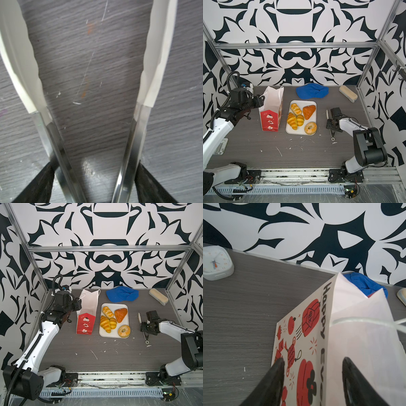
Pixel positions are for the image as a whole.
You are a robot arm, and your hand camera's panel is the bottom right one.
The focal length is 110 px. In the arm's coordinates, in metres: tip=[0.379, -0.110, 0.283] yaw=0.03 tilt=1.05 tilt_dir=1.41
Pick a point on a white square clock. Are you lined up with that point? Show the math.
White square clock: at (212, 262)
Going straight down, the gripper lands at: (280, 373)
Error right in the picture: about -0.246 m
Error up in the picture: about 0.272 m
Picture right, in the arm's axes = (cos(yaw), sin(yaw)) = (cos(0.03), sin(0.03)) = (1.000, 0.030)
Picture up, in the arm's axes = (-sin(yaw), cos(yaw)) = (-0.030, 1.000)
Move = error right * picture right + error up * picture up = -0.246 * (1.000, 0.030) + 0.272 * (-0.030, 1.000) = (-0.254, 0.265) m
Target = tip + move = (0.379, -0.110) + (-0.254, 0.265) = (0.125, 0.155) m
Length of the move = sqrt((-0.254)^2 + 0.265^2) = 0.367 m
Lined up (within 0.02 m)? 0.367 >= 0.02, so no
